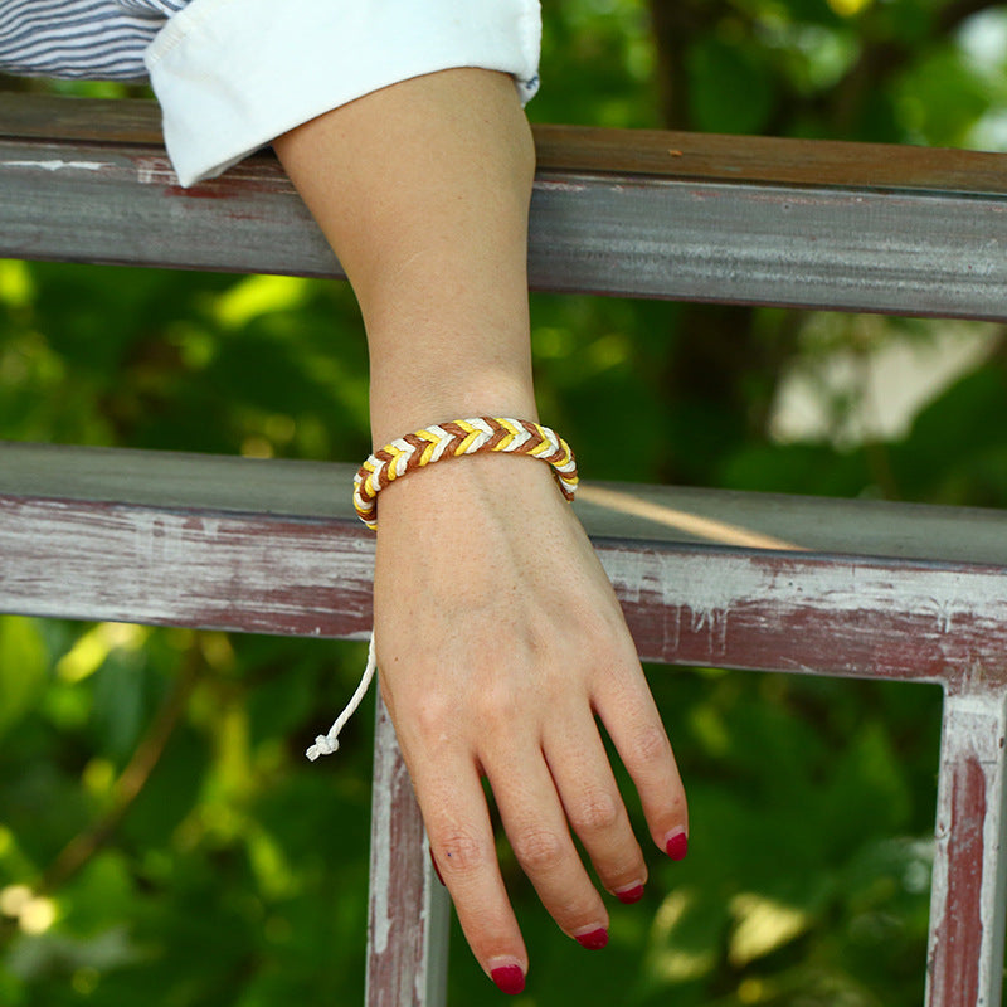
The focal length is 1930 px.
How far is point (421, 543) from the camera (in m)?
0.605
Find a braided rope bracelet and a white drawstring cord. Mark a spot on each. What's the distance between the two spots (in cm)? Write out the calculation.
Braided rope bracelet: pixel (428, 455), depth ≈ 60.9 cm
White drawstring cord: pixel (361, 691), depth ≈ 65.4 cm
Offset across the image ≈ 8.3 cm
Depth offset = 65.4 − 60.9 = 4.5 cm
Total distance = √(offset across the image² + depth offset²) = √(8.3² + 4.5²) = 9.4 cm
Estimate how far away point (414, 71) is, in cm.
63.7
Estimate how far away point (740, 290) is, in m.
0.658
